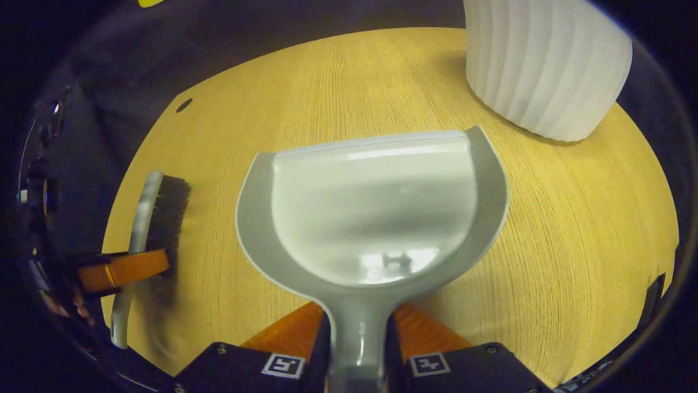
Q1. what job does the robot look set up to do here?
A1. Sweeping up on a table

Q2. The dustpan at column 376, row 210 is how far from the camera?
A2. 0.17 metres

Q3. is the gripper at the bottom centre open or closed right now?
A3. Closed on something

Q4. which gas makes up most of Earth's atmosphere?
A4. Nitrogen makes up most of Earth's atmosphere.

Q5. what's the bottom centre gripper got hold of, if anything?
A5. The handle of a grey dustpan

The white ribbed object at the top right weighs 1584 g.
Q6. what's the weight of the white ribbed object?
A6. It weighs 1584 g.

